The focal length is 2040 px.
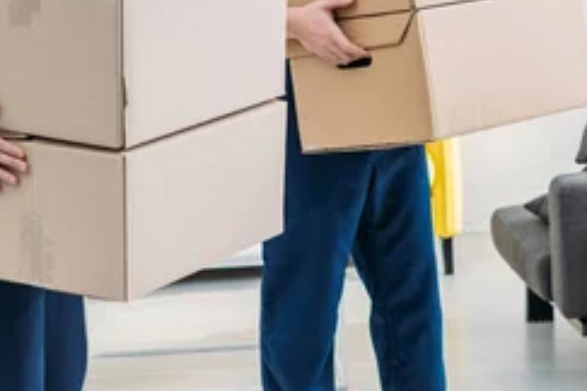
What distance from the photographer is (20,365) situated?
2.90 m

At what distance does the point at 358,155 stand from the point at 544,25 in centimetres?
38

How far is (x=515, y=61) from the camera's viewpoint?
11.4 ft

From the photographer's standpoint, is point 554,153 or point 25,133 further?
point 554,153

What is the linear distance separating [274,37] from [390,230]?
80 cm

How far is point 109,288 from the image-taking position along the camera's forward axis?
2.64 metres

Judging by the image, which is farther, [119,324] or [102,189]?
[119,324]

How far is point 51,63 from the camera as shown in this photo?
8.58ft

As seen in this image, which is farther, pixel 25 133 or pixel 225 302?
pixel 225 302

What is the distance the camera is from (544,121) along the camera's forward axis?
6.84 metres

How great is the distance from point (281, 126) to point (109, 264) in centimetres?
45

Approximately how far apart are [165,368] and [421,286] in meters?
1.51

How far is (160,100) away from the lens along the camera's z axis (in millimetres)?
2647

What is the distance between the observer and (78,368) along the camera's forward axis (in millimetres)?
3123

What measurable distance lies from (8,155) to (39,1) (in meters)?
0.22

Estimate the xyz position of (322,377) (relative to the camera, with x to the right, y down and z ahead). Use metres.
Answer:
(0.05, 0.33, 3.68)

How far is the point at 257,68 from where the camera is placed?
2.89m

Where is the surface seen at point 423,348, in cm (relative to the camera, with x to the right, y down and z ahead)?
(24, 28, 373)

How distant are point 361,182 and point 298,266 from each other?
0.62 feet

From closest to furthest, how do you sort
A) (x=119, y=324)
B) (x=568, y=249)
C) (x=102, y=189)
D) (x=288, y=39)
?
1. (x=102, y=189)
2. (x=288, y=39)
3. (x=568, y=249)
4. (x=119, y=324)

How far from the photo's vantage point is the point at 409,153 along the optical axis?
360 centimetres

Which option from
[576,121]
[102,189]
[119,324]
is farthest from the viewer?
[576,121]

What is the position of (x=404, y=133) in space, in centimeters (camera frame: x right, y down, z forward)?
(18, -10, 339)
